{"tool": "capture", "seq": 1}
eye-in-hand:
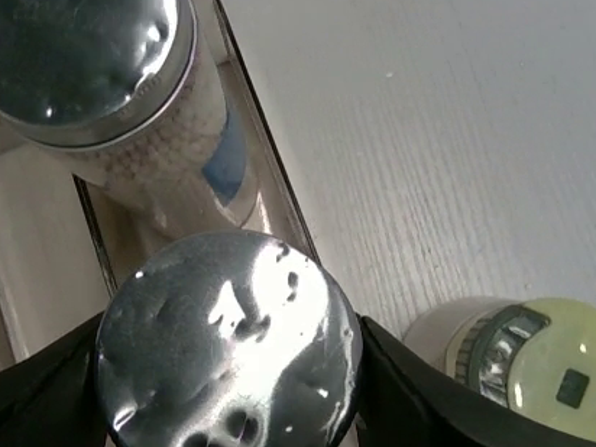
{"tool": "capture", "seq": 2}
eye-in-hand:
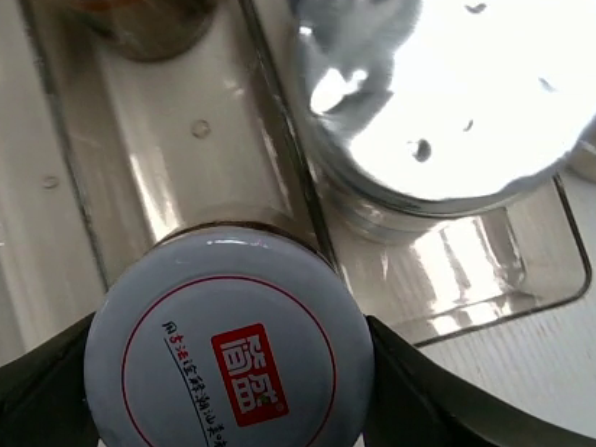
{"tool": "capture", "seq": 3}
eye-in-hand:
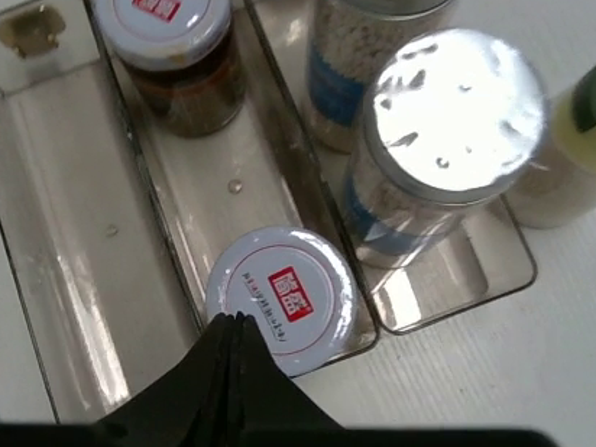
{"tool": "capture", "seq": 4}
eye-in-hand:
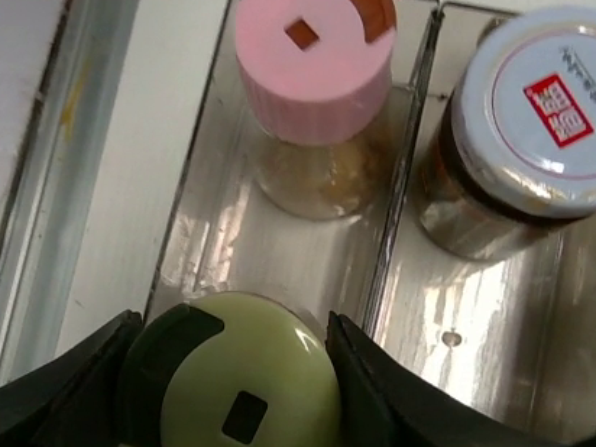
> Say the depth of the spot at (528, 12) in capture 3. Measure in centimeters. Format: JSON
{"result_cm": 36.7}
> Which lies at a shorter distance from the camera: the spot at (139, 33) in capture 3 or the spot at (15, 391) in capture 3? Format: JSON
{"result": "spot at (139, 33) in capture 3"}
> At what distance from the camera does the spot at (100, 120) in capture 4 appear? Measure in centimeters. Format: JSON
{"result_cm": 28.3}
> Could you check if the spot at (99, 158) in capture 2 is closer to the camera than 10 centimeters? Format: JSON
{"result": false}
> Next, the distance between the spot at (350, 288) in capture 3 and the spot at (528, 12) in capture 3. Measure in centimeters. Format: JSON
{"result_cm": 24.0}
